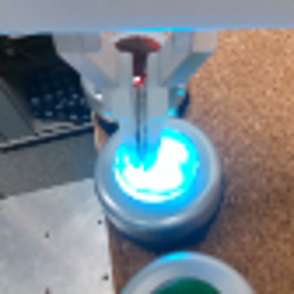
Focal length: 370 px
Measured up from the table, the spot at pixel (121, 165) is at 4 cm.
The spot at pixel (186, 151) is 4 cm above the table.
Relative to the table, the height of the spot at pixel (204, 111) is 0 cm.
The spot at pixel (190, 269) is 3 cm above the table.
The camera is 20 cm above the table.
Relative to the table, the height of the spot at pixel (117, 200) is 4 cm.
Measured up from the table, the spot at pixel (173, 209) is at 4 cm.
